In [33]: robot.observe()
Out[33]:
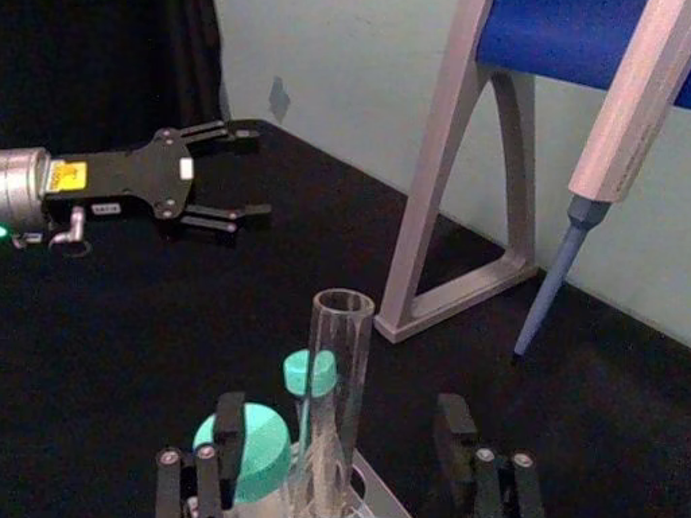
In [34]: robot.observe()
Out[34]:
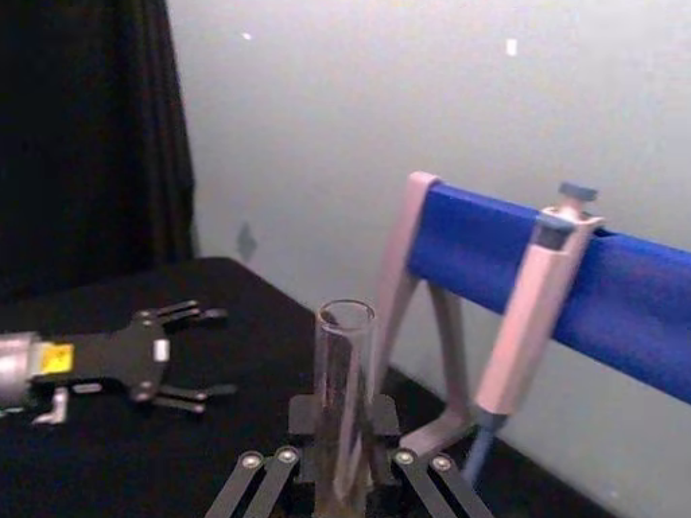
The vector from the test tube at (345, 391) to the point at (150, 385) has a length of 0.300 metres.
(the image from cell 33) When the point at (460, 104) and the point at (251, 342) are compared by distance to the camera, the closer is the point at (460, 104).
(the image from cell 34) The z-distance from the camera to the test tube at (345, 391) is 0.140 metres.
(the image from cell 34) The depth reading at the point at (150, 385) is 0.394 metres.
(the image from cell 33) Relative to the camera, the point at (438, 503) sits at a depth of 0.301 metres.
